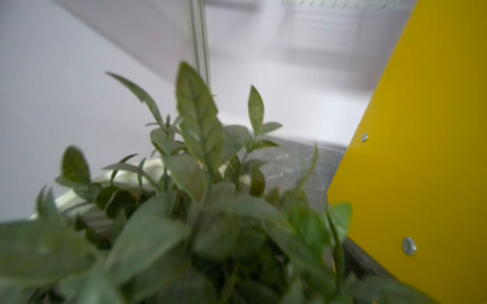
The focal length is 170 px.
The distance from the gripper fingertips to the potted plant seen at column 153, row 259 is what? 5.5 centimeters
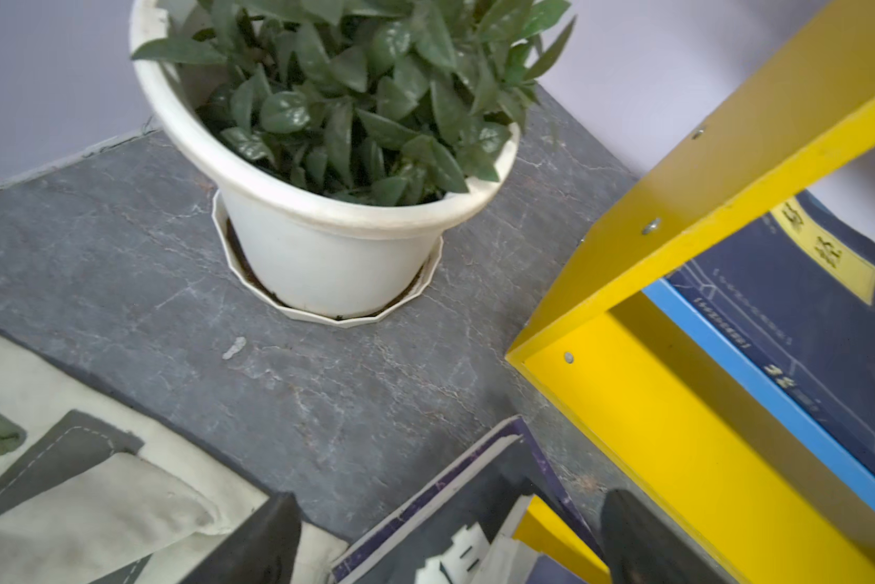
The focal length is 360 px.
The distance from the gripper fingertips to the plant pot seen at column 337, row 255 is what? 12.3 centimeters
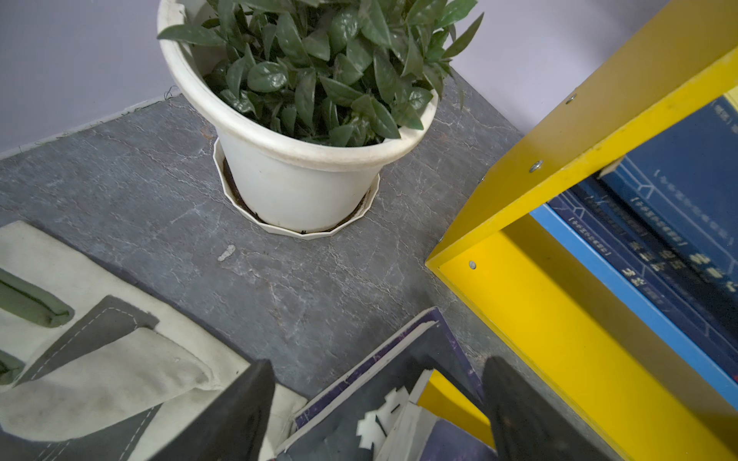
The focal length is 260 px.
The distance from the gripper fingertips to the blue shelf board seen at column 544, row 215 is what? 15.1 centimeters
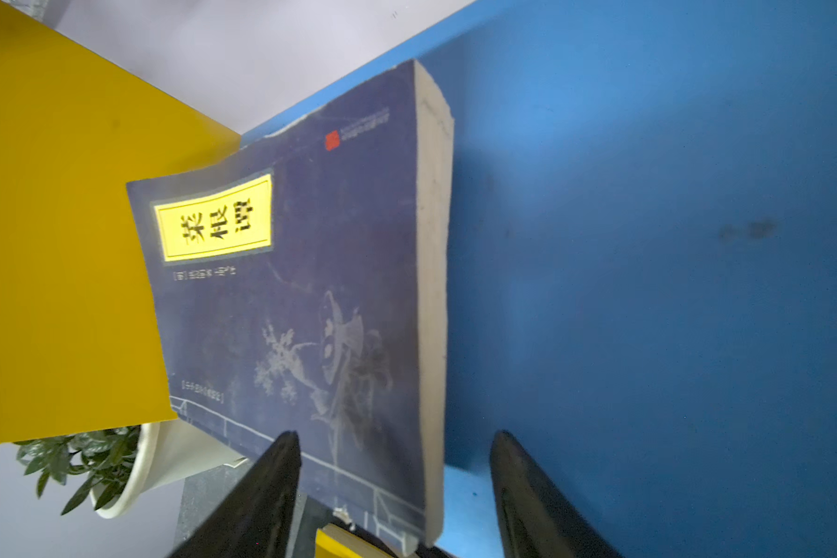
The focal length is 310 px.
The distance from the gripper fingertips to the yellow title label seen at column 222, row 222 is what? 12.3 centimeters
